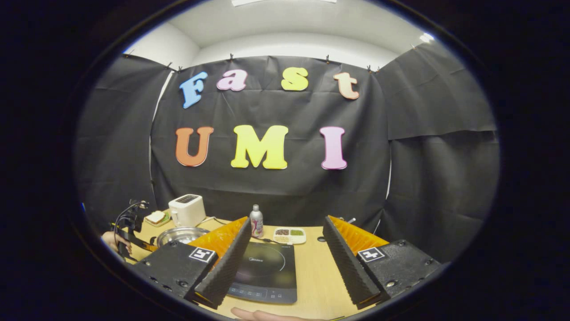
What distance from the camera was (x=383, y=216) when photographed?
2.600 feet

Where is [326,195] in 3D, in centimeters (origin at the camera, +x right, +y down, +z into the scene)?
(26.7, 25.3, 87.7)

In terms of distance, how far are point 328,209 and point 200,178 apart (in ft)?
2.962

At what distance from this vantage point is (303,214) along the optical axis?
87.7 cm

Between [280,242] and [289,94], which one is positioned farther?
[289,94]

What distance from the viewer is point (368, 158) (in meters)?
0.867

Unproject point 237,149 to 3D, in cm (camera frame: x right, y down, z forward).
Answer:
(-31.0, -8.0, 90.8)

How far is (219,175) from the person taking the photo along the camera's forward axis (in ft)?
2.914

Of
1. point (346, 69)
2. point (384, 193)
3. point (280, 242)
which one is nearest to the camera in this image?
point (280, 242)

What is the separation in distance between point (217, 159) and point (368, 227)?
4.028 feet

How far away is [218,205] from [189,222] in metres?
0.316

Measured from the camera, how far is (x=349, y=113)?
35.28 inches

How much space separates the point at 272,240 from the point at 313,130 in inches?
30.18

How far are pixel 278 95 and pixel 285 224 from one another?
1014mm

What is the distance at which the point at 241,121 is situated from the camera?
923mm

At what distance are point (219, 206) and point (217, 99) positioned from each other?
2.896ft

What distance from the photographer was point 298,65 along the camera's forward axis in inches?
37.42

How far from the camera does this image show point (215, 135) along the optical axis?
89.8 cm

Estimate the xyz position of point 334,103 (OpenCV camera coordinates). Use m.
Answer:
(0.353, -0.458, 0.908)

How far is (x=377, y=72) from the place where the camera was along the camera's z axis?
2.761ft

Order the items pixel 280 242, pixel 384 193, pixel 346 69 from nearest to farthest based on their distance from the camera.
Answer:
1. pixel 280 242
2. pixel 384 193
3. pixel 346 69
